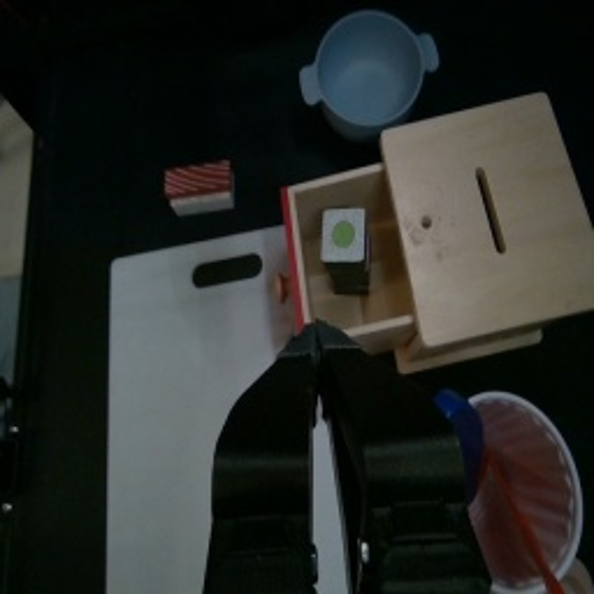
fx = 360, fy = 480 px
Q1. What depth does the camera see the toy sushi roll at, in centimetres? Digits only.
A1. 32.8

Q2. Could you tell me how long the red striped toy is in the real world, in centimetres? Digits only.
A2. 8.1

Q3. Of the wooden box and the red striped toy, which sits deeper in the scene?
A3. red striped toy

Q4. Guess how far the blue-grey bowl is from the lens. Give it in centimetres. Digits only.
A4. 48.2

